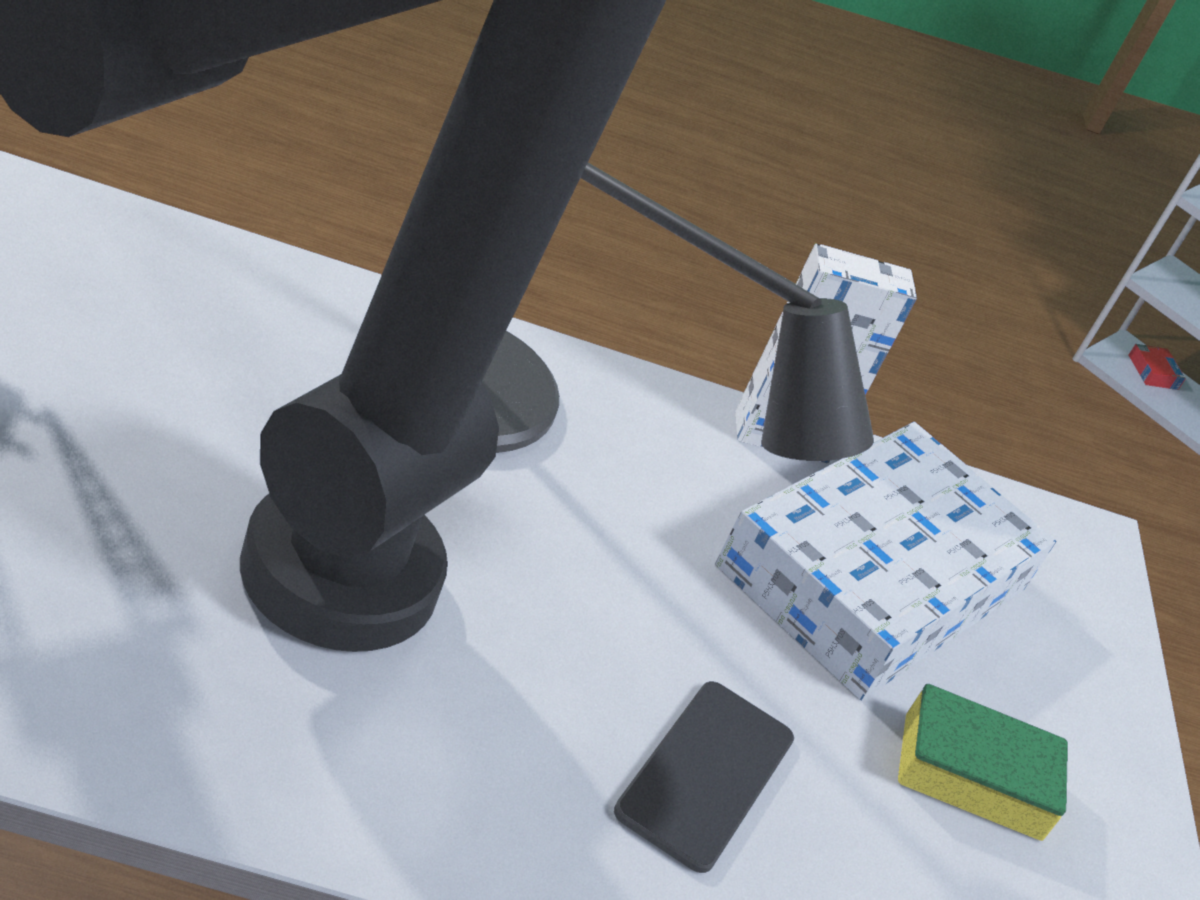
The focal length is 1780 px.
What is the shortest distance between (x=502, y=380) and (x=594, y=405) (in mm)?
85

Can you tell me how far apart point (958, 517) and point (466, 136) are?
23.53 inches

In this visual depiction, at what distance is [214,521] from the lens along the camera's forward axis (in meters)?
1.203

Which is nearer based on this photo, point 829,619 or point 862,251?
point 829,619

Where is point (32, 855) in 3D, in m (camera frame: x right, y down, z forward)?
(-0.594, 0.424, 1.862)

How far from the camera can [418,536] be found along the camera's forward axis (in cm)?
120.2

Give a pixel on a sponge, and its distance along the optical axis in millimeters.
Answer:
(984, 762), 1210 millimeters

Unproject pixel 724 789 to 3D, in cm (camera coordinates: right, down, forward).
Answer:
(8.1, 22.1, 115.6)

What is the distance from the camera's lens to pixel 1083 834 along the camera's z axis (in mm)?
1239

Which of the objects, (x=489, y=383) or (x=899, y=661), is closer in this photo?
(x=899, y=661)

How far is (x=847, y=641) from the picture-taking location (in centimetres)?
125.9

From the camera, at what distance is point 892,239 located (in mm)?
3372

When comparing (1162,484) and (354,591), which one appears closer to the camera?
(354,591)

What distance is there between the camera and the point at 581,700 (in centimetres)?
118.6

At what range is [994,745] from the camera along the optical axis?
1.225 m

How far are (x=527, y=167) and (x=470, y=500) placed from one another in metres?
0.418

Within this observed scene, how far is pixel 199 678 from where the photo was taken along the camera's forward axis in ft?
3.613

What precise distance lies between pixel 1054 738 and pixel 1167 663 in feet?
5.044
